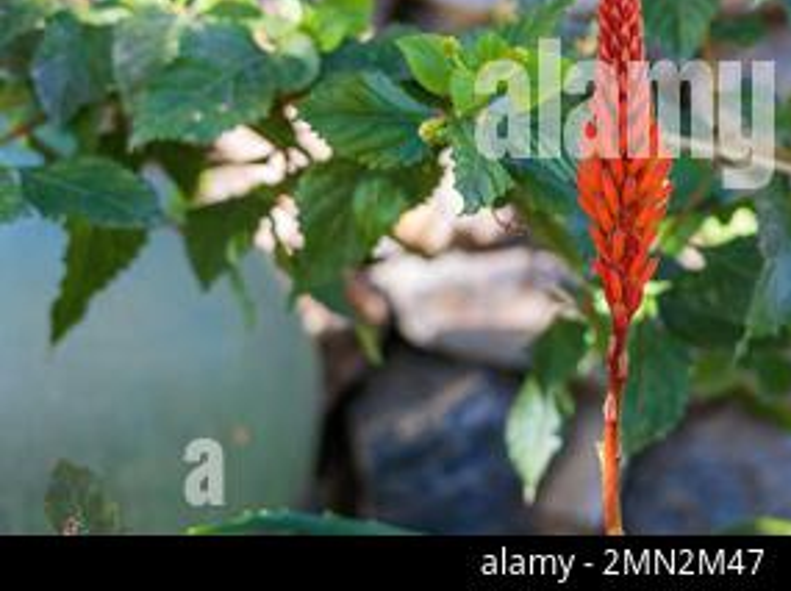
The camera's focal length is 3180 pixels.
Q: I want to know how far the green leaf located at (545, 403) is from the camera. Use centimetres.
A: 205.8 cm
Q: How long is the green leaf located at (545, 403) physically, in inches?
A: 4.7 in
